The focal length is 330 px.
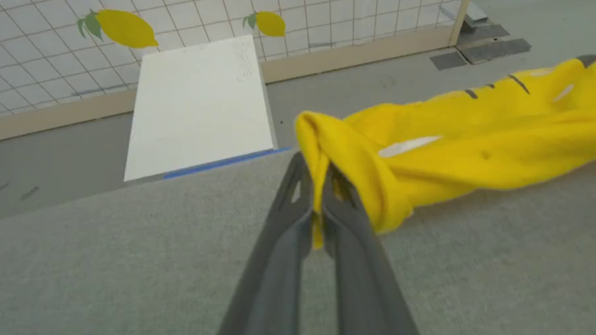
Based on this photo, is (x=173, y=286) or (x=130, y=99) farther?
(x=130, y=99)

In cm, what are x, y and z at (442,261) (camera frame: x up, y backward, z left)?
(-4.6, -16.3, -7.2)

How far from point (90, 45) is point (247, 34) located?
294 millimetres

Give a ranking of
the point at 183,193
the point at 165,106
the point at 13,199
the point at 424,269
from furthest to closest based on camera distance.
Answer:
the point at 13,199
the point at 165,106
the point at 183,193
the point at 424,269

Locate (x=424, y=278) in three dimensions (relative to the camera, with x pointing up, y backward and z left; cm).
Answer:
(-5.3, -16.0, -6.1)

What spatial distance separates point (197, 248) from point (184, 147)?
1.157ft

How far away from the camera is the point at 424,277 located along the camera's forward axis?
0.160 metres

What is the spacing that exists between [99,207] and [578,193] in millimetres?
289

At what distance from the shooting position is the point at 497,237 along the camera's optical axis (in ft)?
0.545

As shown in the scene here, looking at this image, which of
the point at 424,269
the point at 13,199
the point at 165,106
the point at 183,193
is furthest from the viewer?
the point at 13,199

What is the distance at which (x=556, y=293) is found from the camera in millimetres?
148

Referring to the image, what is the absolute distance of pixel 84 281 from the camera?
184mm

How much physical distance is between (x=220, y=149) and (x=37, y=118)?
516 millimetres

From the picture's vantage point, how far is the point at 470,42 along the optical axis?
78.4 centimetres

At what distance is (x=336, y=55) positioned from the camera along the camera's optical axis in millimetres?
728

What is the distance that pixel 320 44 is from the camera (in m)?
0.696

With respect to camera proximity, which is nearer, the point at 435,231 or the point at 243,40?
the point at 435,231

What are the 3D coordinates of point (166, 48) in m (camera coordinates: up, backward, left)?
(0.237, -0.632, 0.261)

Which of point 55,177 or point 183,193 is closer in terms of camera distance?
point 183,193

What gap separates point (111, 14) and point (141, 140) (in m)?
0.240

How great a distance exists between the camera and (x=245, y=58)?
1.986 ft

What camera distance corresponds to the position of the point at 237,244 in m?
0.185

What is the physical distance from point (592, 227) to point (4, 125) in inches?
38.69
